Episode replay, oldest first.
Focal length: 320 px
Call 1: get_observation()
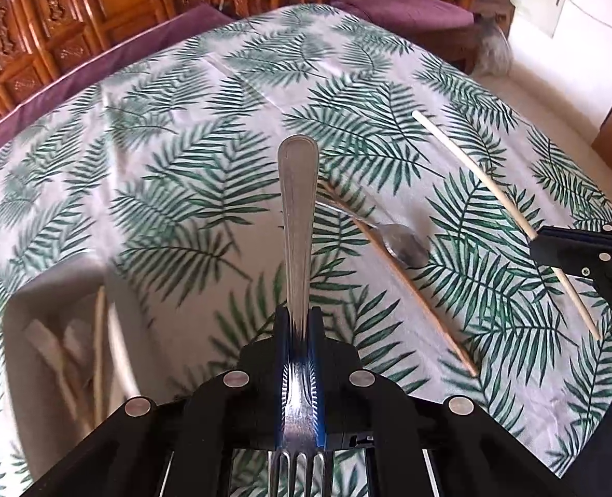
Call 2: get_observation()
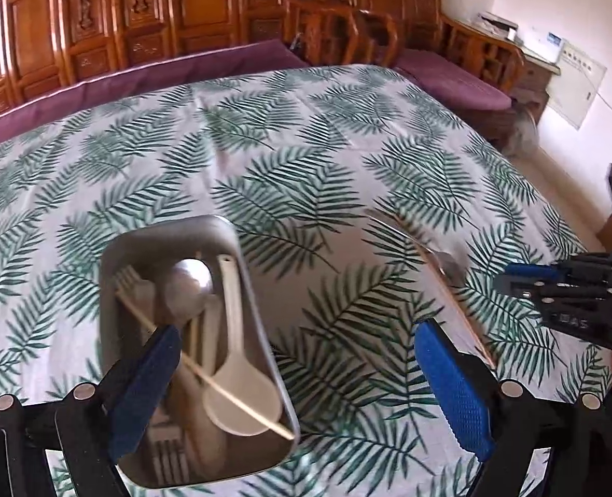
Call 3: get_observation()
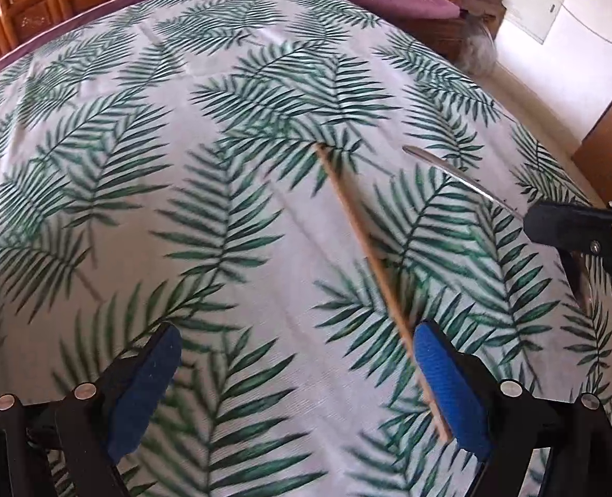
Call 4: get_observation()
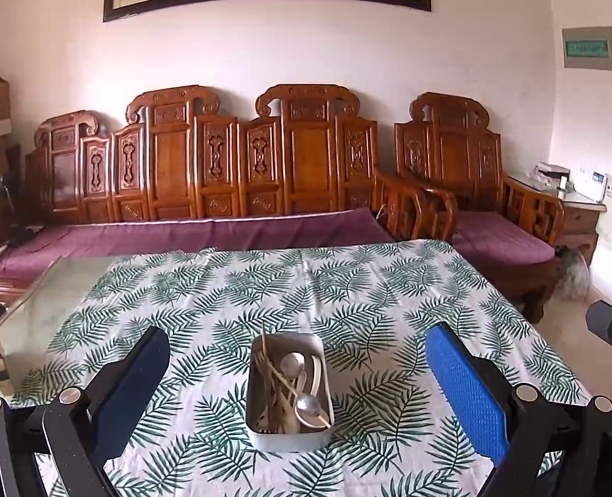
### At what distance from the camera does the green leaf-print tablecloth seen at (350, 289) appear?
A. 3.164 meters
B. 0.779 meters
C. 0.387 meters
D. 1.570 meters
B. 0.779 meters

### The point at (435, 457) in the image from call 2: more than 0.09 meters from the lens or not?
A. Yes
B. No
A. Yes

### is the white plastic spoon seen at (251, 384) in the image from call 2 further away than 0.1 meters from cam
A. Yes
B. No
A. Yes

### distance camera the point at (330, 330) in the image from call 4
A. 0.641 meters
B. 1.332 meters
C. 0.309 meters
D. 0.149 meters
A. 0.641 meters

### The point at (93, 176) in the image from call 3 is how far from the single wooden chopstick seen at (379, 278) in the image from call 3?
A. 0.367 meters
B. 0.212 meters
B. 0.212 meters

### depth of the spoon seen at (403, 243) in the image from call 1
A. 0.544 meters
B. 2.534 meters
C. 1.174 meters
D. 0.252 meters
D. 0.252 meters

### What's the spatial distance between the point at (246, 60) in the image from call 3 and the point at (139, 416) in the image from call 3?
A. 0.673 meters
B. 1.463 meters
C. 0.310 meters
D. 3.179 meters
C. 0.310 meters

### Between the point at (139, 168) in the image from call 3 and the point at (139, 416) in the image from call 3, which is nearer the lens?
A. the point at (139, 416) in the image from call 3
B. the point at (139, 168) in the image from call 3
A. the point at (139, 416) in the image from call 3

